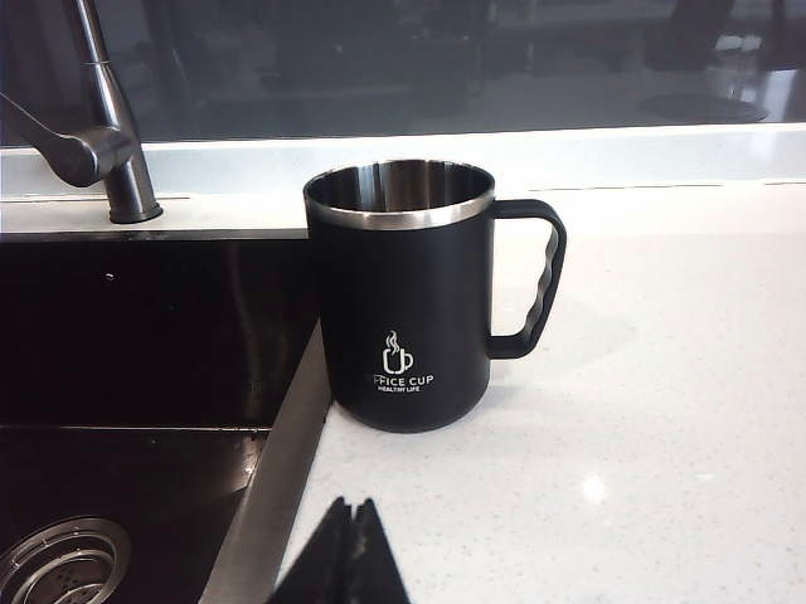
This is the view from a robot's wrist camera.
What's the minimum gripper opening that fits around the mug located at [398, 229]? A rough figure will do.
About 11 centimetres
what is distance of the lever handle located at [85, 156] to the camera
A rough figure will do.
About 47 centimetres
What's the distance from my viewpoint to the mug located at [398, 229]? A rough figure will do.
About 22 centimetres
